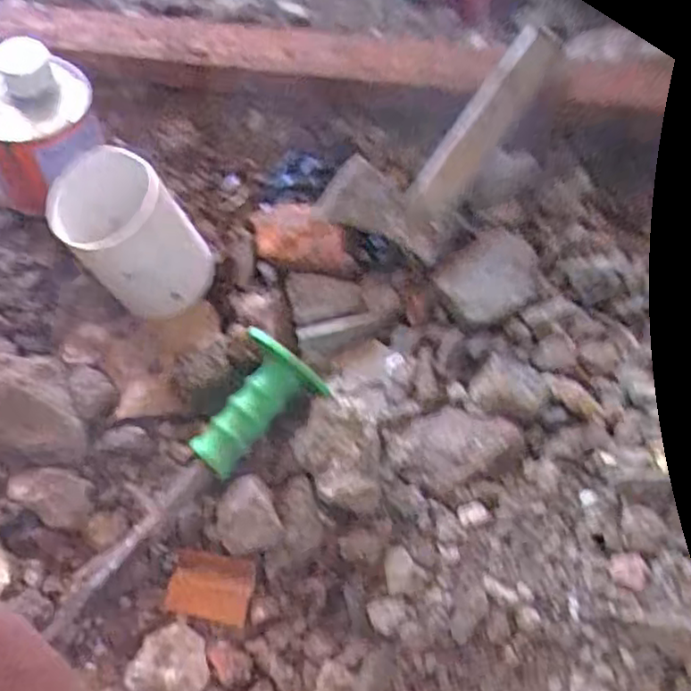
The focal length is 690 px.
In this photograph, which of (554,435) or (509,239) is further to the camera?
(509,239)

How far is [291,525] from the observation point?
46.8 cm

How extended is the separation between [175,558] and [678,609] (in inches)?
12.73

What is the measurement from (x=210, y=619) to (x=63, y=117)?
39.3cm

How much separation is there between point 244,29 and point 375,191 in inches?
9.91

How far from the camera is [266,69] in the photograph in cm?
66.7

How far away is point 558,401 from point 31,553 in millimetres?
387

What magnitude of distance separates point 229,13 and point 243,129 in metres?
0.166

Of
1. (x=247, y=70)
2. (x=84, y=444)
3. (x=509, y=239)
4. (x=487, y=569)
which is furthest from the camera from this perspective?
(x=247, y=70)

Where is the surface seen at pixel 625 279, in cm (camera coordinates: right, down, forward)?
(22.1, -5.2, 54.7)

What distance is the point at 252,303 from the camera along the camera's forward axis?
1.843ft

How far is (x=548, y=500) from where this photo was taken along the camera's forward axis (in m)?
0.461

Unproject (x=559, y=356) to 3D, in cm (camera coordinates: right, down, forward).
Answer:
(16.0, 0.8, 52.0)

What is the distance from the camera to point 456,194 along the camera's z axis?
22.81 inches

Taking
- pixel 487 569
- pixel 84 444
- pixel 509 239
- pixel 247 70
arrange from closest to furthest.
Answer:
pixel 487 569
pixel 84 444
pixel 509 239
pixel 247 70

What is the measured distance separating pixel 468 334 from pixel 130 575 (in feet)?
0.989

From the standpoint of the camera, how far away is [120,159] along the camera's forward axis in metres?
0.503

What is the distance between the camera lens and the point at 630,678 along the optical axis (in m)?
0.409

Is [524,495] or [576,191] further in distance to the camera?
[576,191]

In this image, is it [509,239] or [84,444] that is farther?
[509,239]

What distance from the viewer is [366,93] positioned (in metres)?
0.674

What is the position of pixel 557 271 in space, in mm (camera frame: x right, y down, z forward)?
(170, -59, 554)

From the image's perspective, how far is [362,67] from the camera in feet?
2.181
